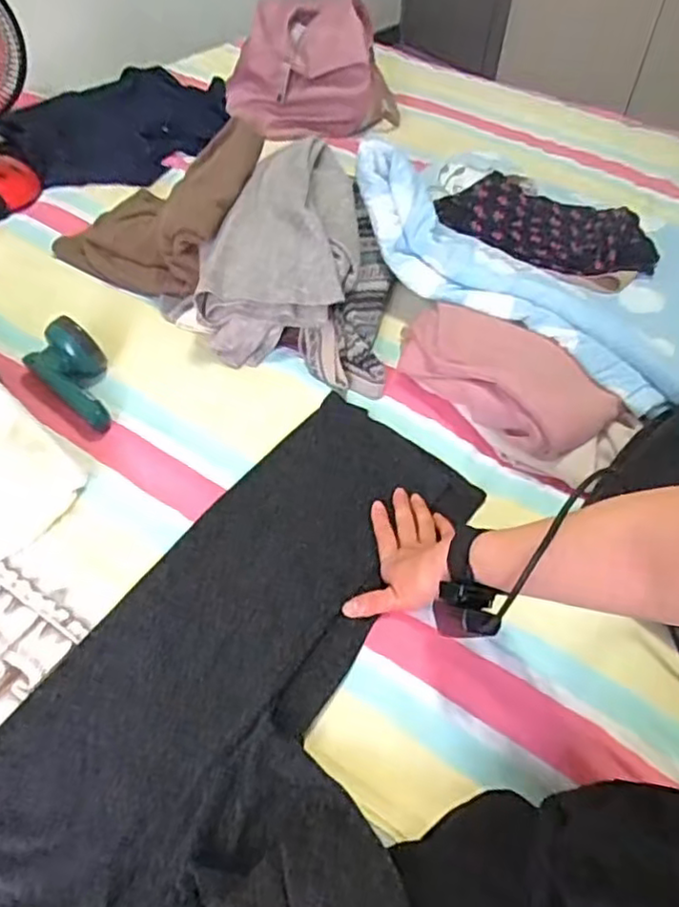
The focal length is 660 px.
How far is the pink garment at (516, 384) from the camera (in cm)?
77.6
